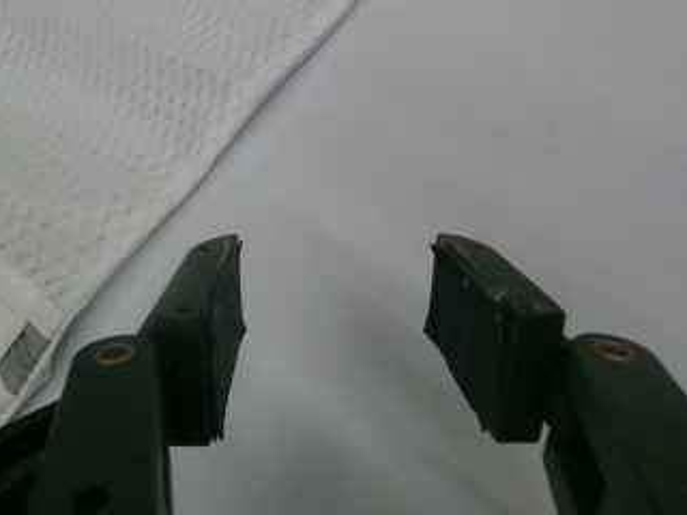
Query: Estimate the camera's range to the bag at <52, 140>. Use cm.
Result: 16.6 cm.
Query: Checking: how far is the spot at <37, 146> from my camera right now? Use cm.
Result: 16.5 cm.
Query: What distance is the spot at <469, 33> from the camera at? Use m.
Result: 0.174 m.
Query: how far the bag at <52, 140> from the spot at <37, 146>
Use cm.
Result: 0.6 cm.
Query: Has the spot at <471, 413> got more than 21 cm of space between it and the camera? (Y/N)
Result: N.
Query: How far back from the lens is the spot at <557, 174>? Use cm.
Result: 14.8 cm.
